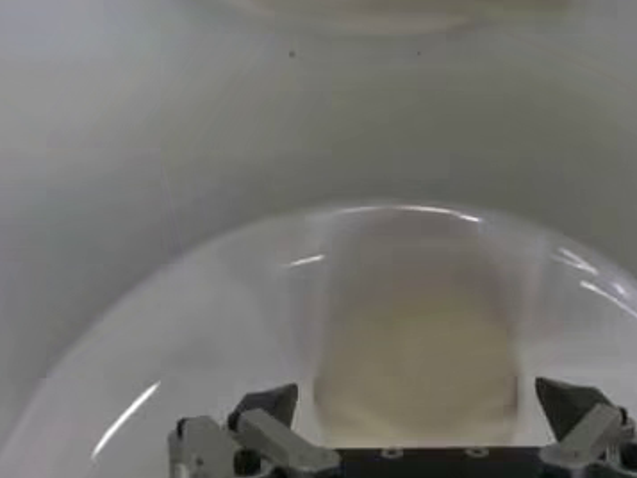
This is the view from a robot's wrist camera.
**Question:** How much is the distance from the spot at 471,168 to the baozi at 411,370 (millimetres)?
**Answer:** 87 mm

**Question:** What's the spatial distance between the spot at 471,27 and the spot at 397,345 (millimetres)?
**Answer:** 134 mm

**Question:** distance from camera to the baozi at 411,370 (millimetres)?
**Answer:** 233 mm

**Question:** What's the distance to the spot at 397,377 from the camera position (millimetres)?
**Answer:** 233 mm

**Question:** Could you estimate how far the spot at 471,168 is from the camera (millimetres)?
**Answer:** 240 mm

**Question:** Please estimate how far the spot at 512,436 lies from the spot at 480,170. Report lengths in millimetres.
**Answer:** 111 mm

